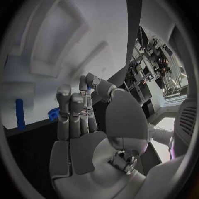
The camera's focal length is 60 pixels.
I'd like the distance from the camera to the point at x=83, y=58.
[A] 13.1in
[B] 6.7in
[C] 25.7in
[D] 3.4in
D
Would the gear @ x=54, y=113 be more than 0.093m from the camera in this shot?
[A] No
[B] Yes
B
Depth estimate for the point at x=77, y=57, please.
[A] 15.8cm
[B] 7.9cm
B
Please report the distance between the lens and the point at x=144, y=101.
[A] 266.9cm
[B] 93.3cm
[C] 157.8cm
B
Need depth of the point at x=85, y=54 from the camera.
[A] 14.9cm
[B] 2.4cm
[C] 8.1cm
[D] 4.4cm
C
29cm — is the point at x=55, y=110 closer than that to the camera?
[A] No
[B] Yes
B
